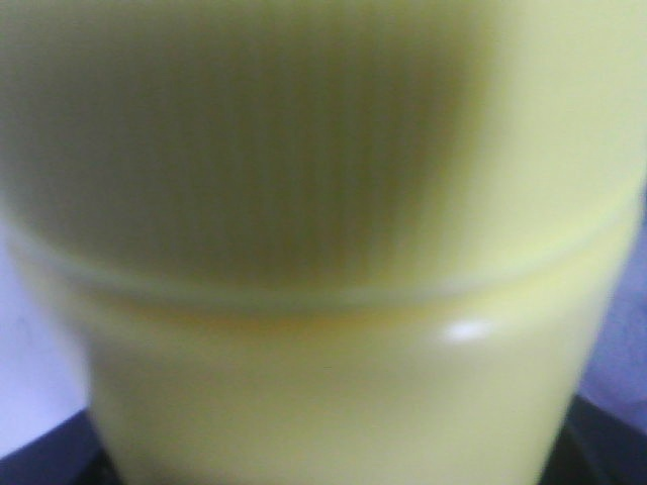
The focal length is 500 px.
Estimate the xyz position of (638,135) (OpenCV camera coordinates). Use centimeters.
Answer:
(8.0, -2.4, 12.7)

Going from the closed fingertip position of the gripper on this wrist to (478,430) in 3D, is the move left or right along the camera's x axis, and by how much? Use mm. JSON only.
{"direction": "right", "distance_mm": 19}

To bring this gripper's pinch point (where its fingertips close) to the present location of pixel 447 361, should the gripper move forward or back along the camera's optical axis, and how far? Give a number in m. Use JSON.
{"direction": "back", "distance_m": 0.033}

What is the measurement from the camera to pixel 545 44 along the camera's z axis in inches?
3.80

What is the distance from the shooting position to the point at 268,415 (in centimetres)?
7.2

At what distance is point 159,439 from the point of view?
0.066 m

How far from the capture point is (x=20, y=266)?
0.195 metres

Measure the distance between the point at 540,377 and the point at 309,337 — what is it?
46 millimetres

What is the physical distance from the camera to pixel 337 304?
0.256ft

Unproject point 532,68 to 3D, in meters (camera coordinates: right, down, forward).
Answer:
(0.040, -0.030, 0.094)

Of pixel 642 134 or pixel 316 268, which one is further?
pixel 642 134

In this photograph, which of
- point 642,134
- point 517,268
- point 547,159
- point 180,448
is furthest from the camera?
point 517,268

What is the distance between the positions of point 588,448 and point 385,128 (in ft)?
0.218

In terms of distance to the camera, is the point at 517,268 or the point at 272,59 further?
the point at 517,268

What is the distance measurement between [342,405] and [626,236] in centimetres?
17.1

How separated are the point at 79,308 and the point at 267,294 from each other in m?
0.030

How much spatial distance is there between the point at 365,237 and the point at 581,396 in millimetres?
40

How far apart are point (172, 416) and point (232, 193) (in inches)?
1.28

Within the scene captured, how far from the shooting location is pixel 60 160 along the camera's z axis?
0.082 metres

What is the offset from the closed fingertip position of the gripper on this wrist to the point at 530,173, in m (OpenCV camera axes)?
(0.064, -0.050, 0.042)

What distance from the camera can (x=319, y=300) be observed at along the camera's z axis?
0.252 feet

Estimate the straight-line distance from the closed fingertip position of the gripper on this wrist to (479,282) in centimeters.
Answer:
6.6

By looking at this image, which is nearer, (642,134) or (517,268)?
(642,134)

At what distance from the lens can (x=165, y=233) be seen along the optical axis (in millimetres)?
78

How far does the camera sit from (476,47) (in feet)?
0.267

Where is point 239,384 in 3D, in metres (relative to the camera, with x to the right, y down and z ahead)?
(-0.012, 0.023, 0.074)

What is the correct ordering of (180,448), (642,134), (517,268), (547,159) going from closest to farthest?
(180,448), (642,134), (547,159), (517,268)
